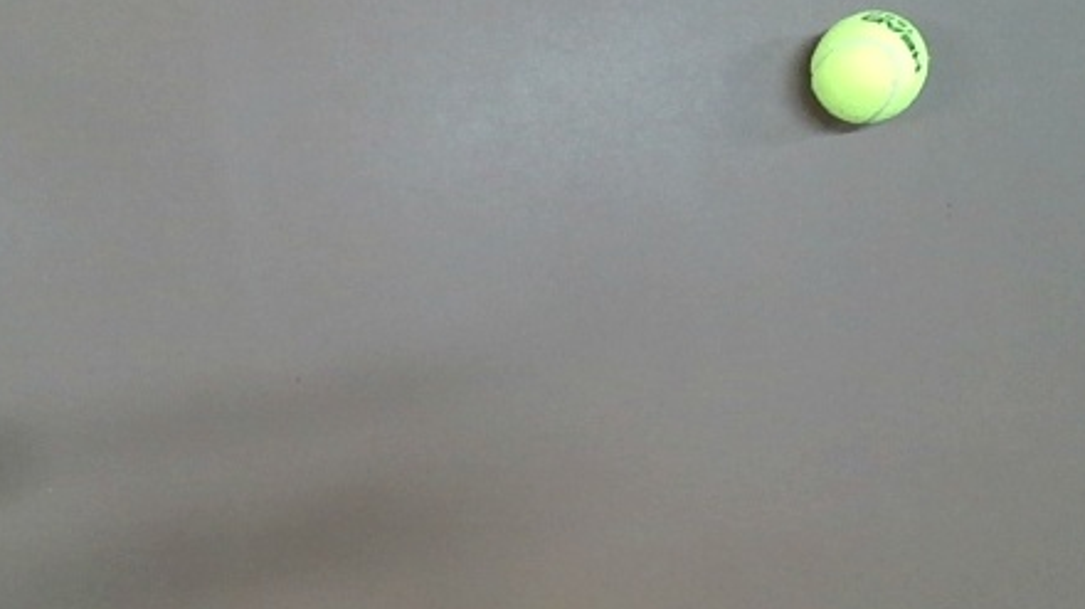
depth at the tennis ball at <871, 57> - 22.3 inches
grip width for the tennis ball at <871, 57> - 2.6 inches
